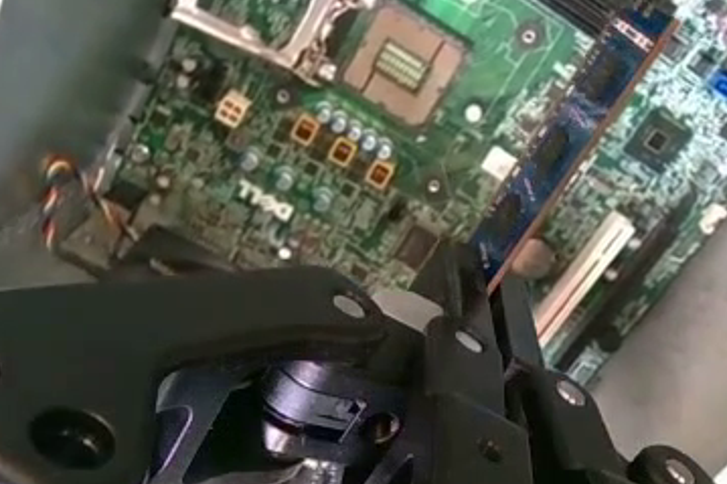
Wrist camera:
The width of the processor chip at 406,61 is 1.5 in.
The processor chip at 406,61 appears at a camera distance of 13.0 in.
